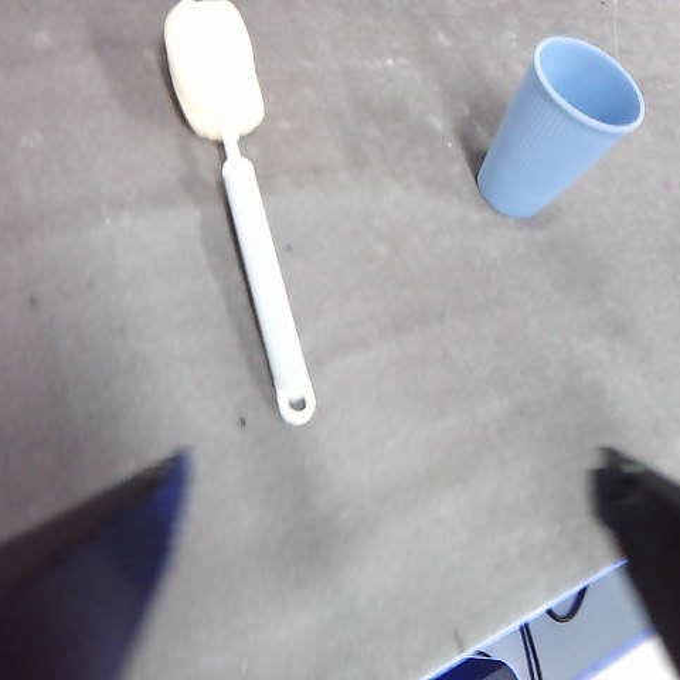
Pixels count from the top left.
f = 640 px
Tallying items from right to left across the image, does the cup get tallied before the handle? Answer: yes
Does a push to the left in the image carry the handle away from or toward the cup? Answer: away from
